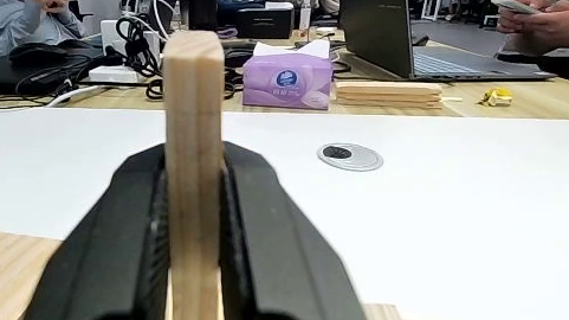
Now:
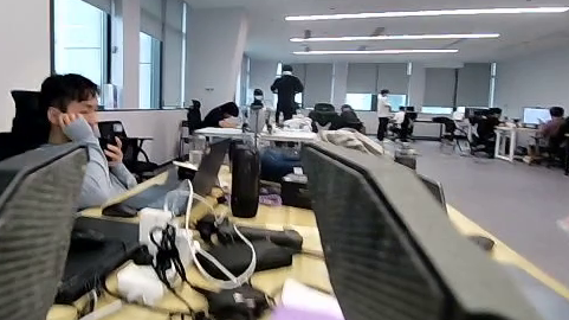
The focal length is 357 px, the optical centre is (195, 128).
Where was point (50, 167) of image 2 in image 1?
on the gripper
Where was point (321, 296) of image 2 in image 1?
[288, 49]
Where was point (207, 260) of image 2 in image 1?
hidden
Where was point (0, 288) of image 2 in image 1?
on the gripper
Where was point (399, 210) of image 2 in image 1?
on the gripper
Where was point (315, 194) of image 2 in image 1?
on the gripper
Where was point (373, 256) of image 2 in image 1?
on the gripper
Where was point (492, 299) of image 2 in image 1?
on the gripper
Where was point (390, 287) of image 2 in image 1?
on the gripper
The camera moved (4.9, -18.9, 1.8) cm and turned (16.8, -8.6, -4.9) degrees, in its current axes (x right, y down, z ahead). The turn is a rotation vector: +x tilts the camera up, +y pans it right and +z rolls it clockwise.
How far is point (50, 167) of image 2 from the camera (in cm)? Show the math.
Match in image 1: it moves with the camera, so can't triangulate
Estimated depth ≈ 7.8 cm
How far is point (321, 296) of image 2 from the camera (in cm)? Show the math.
Match in image 1: (288, 49)
Lens distortion: small
Without the rotation = (288, 49) rotated by (-16.8, 8.6, 4.9) degrees = (348, 165)
Disparity in y = 165 - 296 = -131 px
Pixels from centre = 165 - 128 = 37 px
Depth = (focal length * move down - pixels from centre * move ahead) / disparity = (357 * (-18.9) - 37 * 1.8) / (-131) = (-6747.3 - 66.6) / (-131) = -6813.9 / (-131) = 52.0 cm
